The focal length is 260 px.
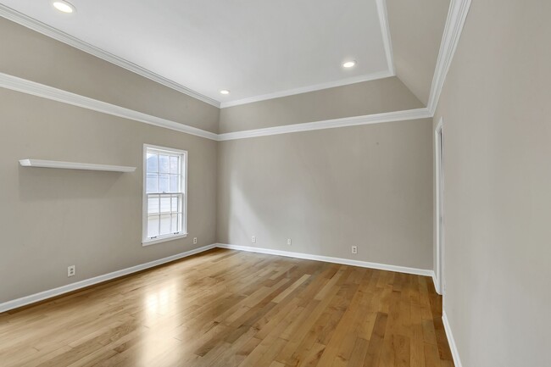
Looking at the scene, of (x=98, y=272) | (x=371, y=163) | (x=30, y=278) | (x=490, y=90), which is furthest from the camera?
(x=371, y=163)

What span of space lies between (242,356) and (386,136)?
379cm

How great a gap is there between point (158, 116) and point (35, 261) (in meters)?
2.70

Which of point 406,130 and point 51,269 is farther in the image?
point 406,130

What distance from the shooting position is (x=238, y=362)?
205cm

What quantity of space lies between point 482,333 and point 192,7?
11.4 ft

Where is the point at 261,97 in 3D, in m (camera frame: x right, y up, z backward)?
(-0.28, 1.72, -5.13)

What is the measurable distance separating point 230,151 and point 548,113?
215 inches

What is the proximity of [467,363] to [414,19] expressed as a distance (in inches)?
107

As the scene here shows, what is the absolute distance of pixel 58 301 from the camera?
123 inches

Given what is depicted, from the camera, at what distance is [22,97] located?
296 centimetres

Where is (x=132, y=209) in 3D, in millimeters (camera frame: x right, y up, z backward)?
(-2327, -428, -4164)

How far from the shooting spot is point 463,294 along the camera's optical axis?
180 centimetres

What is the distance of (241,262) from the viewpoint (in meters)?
4.76

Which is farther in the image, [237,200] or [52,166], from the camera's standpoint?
[237,200]

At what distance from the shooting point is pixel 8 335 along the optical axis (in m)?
2.39

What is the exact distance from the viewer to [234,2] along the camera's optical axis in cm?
254

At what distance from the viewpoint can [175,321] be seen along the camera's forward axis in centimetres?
267

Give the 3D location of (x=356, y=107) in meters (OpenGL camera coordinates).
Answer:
(1.40, 1.32, -4.42)

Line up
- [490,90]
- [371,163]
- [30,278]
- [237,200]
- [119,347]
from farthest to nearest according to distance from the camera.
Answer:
1. [237,200]
2. [371,163]
3. [30,278]
4. [119,347]
5. [490,90]

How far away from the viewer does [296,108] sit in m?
4.89

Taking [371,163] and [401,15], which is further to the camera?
[371,163]

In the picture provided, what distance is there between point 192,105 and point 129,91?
1.30 meters
